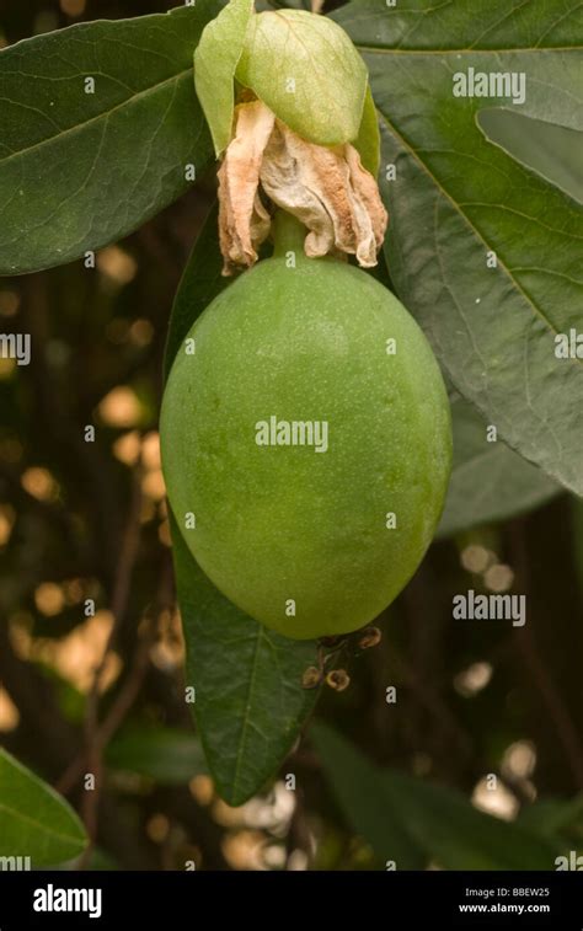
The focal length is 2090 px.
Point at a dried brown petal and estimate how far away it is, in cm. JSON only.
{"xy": [244, 187], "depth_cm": 32.0}
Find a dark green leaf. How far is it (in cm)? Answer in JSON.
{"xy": [220, 632], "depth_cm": 36.9}
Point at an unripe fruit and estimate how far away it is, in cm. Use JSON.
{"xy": [324, 486], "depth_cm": 30.1}
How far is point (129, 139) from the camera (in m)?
0.344
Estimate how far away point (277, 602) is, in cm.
30.6
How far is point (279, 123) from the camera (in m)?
0.319
